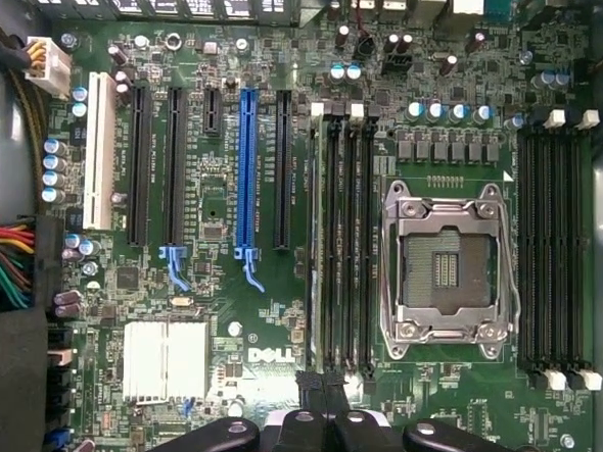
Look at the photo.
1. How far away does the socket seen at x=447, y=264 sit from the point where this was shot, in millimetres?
234 millimetres.
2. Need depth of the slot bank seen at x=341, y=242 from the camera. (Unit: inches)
9.2 inches.
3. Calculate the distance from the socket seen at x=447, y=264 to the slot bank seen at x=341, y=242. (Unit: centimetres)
6.3 centimetres.
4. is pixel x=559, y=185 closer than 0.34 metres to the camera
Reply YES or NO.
YES.
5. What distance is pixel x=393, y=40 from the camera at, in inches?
9.1 inches.
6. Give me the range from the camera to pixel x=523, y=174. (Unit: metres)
0.237 metres.
